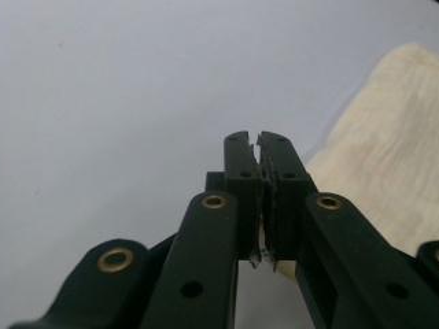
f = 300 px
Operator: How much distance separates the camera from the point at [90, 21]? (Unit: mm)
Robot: Roughly 250 millimeters from the viewpoint.
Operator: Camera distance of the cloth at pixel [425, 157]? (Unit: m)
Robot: About 0.192 meters from the camera.
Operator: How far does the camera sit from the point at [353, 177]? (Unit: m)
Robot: The camera is 0.177 meters from the point at [353, 177].
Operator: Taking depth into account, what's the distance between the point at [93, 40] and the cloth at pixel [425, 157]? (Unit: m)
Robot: About 0.258 meters, straight-line.
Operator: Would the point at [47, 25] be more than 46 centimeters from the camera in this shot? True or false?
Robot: False.
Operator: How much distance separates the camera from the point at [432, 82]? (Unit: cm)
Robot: Around 23.6 centimeters.
